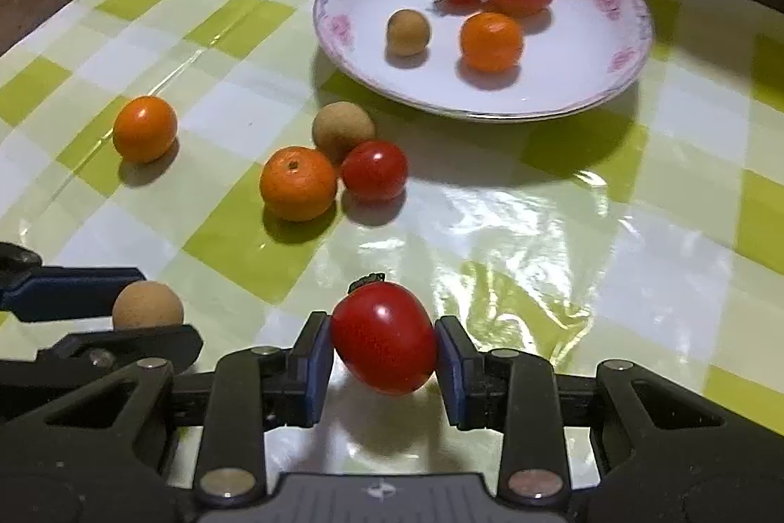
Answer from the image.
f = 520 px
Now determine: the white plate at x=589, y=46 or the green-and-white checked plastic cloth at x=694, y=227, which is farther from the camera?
white plate
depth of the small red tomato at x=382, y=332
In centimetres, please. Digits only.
13.2
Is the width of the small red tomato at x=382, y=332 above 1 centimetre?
yes
